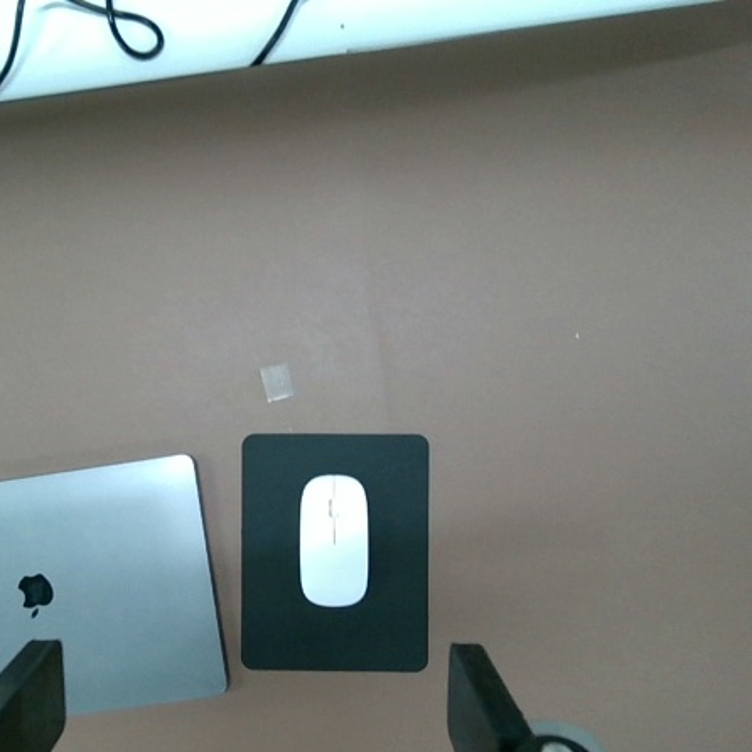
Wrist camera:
the mouse left/right from fingers ... 4.0 cm right.
the mouse along-axis offset from the jaw tips ... 40.5 cm.
